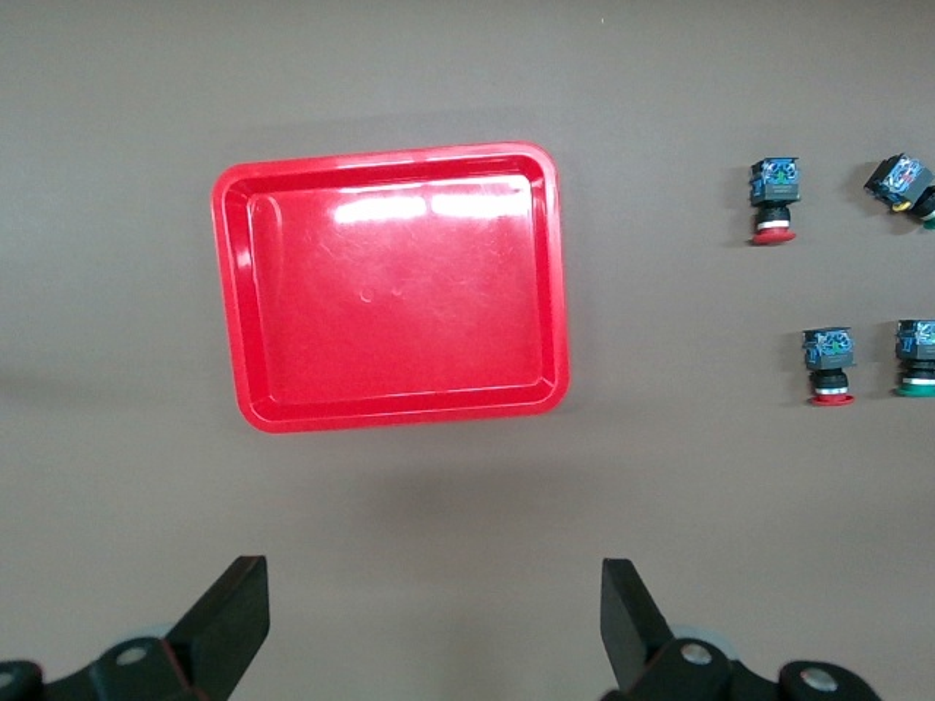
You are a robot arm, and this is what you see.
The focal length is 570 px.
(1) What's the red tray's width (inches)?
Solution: 13.0
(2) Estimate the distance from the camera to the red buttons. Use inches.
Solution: 21.3
